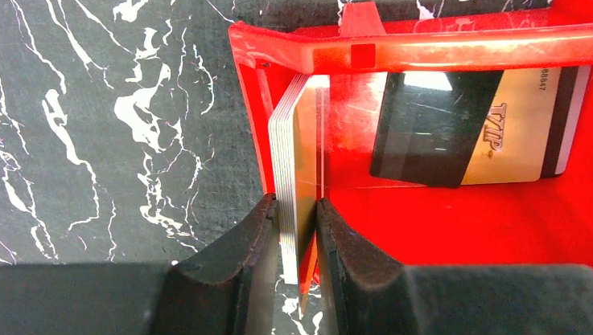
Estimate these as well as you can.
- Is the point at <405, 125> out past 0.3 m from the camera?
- No.
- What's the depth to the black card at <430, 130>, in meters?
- About 0.193 m from the camera.
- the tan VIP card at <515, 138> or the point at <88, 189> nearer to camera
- Going with the tan VIP card at <515, 138>.
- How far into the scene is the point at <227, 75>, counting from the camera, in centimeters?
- Roughly 19.0 cm.
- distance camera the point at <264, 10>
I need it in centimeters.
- 17.0 cm or so.
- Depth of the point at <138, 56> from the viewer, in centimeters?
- It's 18.9 cm away.
